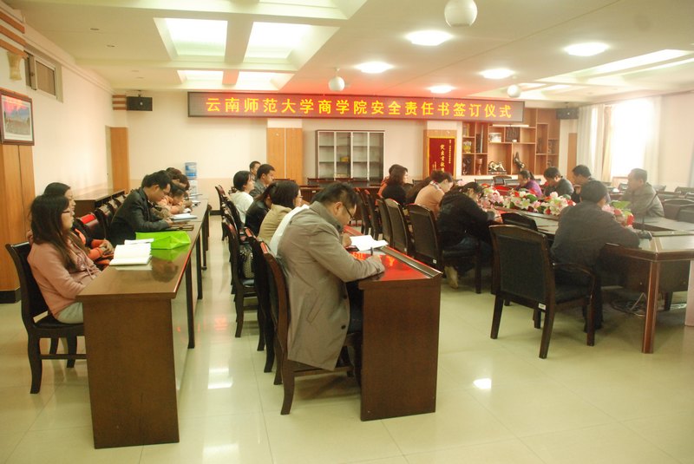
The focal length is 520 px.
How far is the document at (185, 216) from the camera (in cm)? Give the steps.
Edge pixels: (170, 218), (197, 216)
Physical span ≈ 28.0 cm
Apparent span = √((197 − 170)² + (218 − 216)²) = 27 px
Depth = focal length × physical span ÷ apparent span = 520 × 28.0 ÷ 27 = 539.3 cm
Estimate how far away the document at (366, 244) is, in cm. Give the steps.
Edge pixels: (350, 243), (388, 243)
Physical span ≈ 27.6 cm
Apparent span = 388 − 350 = 38 px
Depth = focal length × physical span ÷ apparent span = 520 × 27.6 ÷ 38 = 377.7 cm
